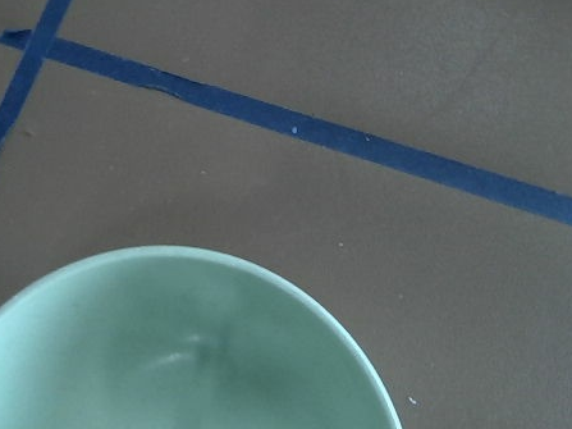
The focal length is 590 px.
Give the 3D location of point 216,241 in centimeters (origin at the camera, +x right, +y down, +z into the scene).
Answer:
(-2.6, 1.0, 21.9)

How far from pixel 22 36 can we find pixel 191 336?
0.144m

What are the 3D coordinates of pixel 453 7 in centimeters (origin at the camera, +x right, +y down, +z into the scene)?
(6.5, -8.0, 23.6)

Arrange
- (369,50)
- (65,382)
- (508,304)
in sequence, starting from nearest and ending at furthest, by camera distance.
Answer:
1. (65,382)
2. (508,304)
3. (369,50)

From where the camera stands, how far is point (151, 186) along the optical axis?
8.85 inches

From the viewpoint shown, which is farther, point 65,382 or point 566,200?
point 566,200

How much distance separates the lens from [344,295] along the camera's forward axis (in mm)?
213

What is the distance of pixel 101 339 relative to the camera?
19.1 cm

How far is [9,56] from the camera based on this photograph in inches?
9.42

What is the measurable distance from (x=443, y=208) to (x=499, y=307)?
40mm

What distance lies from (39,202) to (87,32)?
0.073 meters

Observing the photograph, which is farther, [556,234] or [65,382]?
[556,234]

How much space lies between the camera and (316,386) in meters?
0.205

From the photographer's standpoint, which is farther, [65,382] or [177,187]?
[177,187]

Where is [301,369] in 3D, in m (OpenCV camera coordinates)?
(0.005, 0.054, 0.205)

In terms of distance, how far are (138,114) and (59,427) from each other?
119 mm

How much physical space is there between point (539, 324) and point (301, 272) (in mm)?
84

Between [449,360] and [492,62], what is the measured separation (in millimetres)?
113

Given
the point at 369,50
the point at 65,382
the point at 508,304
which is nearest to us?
the point at 65,382

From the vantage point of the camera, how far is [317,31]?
9.30 inches

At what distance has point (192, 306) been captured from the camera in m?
0.193

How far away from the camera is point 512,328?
209 mm

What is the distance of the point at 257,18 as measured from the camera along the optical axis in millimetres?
239
